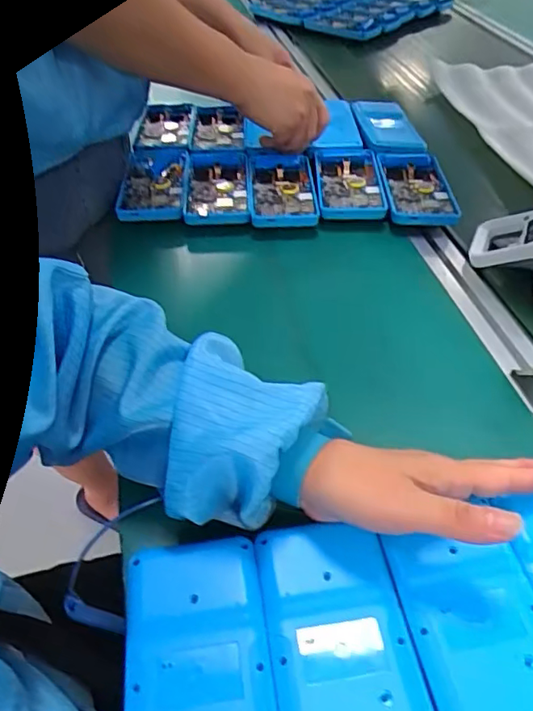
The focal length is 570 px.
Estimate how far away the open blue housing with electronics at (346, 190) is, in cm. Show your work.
Opposite edges: (316, 184), (382, 184)
Actual size ~ 7.6 cm
Size in the image = 382 - 316 = 66 px
Distance = focal length * actual size / size in the image = 570 * 7.6 / 66 = 65.6 cm
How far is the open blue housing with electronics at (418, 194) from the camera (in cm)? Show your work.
Opposite edges: (377, 153), (457, 222)
Actual size ~ 12.1 cm
Size in the image = sqrt((457 - 377)**2 + (222 - 153)**2) = 106 px
Distance = focal length * actual size / size in the image = 570 * 12.1 / 106 = 65.1 cm
